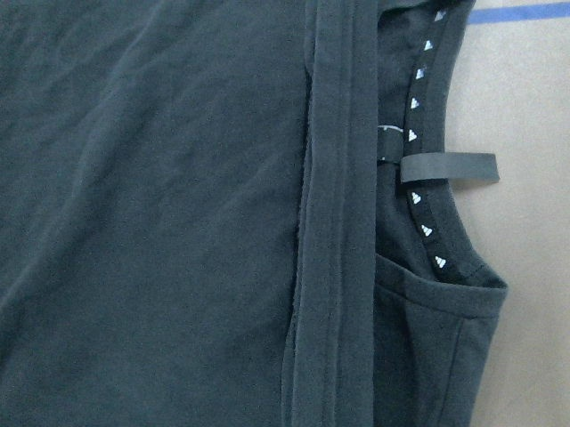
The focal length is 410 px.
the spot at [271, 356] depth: 23.2 cm
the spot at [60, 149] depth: 29.1 cm
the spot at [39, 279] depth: 27.1 cm
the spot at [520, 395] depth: 20.8 cm
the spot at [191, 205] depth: 26.2 cm
